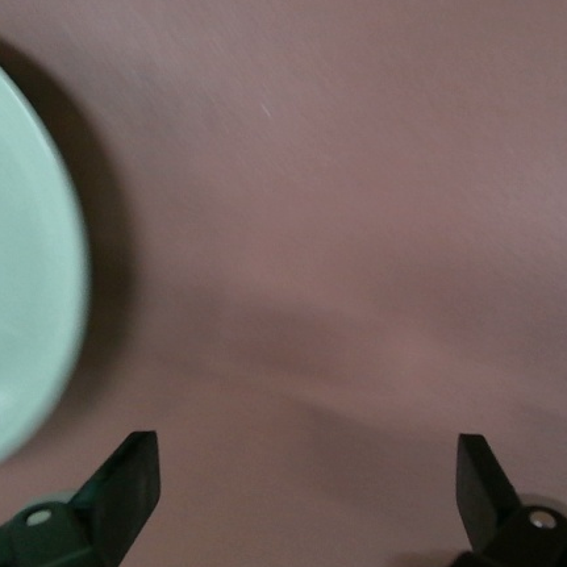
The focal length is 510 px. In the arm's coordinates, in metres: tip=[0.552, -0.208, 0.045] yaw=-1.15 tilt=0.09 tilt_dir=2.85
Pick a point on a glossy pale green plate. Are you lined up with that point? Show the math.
Glossy pale green plate: at (0, 254)
Going straight down, the gripper lands at: (322, 398)
Error right in the picture: about -0.131 m
Error up in the picture: about 0.063 m
Picture right, in the arm's axes = (cos(yaw), sin(yaw)) = (cos(-1.15), sin(-1.15)) = (0.408, -0.913)
Picture up, in the arm's axes = (-sin(yaw), cos(yaw)) = (0.913, 0.408)
Move = error right * picture right + error up * picture up = -0.131 * (0.408, -0.913) + 0.063 * (0.913, 0.408) = (0.004, 0.145) m
Goal = tip + move = (0.552, -0.208) + (0.004, 0.145) = (0.556, -0.063) m
Distance to move = sqrt(0.004^2 + 0.145^2) = 0.145 m
Lined up (within 0.02 m)? 0.145 >= 0.02, so no
